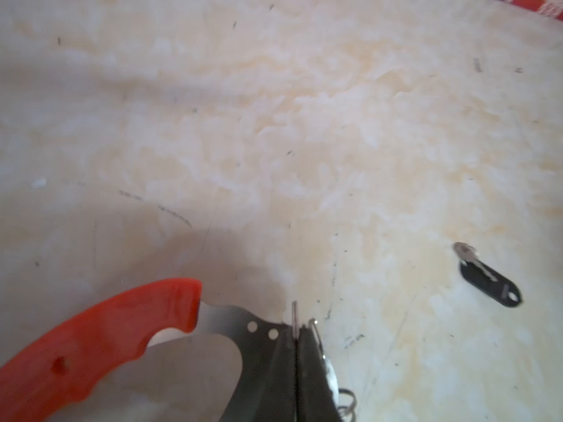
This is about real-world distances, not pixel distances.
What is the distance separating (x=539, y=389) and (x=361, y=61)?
30.5 centimetres

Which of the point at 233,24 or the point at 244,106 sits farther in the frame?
the point at 233,24

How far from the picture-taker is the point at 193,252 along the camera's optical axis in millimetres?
153

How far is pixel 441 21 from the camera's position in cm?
29.4

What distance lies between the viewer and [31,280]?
0.437ft

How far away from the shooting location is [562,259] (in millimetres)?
216

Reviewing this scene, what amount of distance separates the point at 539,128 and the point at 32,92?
19.42 inches

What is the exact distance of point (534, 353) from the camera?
180 millimetres

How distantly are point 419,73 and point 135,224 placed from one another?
11.95 inches

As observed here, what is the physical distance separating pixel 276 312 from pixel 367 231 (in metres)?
0.089

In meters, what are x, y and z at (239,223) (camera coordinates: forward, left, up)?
(0.164, 0.028, -0.008)

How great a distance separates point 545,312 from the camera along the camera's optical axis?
194 millimetres

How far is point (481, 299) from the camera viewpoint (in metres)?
0.185

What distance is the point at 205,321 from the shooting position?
12.2 cm

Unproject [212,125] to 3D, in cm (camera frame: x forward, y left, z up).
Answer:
(18.1, 5.1, 6.0)

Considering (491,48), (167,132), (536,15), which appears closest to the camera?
(167,132)

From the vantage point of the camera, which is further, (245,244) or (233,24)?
(233,24)
